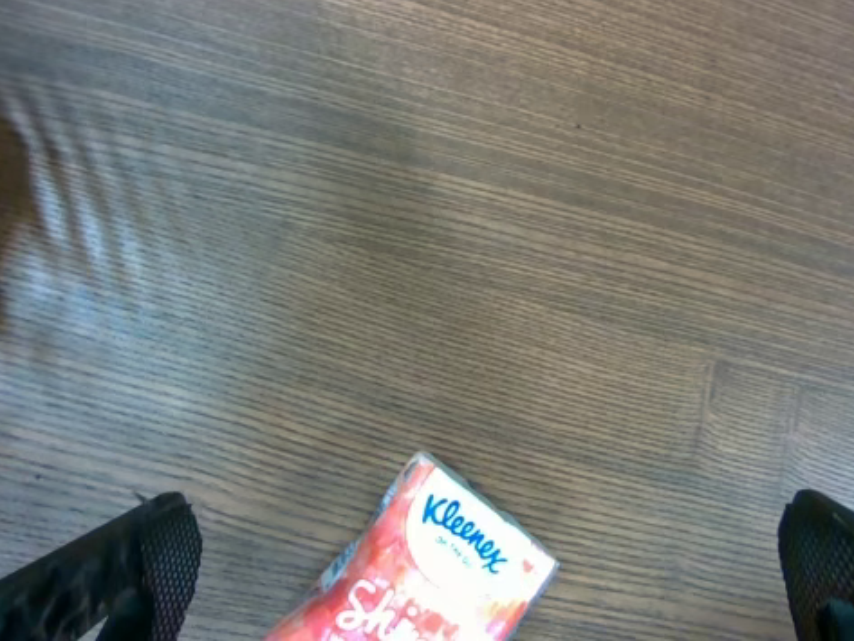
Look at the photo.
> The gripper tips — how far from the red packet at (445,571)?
About 0.075 m from the red packet at (445,571).
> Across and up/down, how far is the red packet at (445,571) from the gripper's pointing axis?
Move the gripper 0.012 m to the left and 0.061 m down.
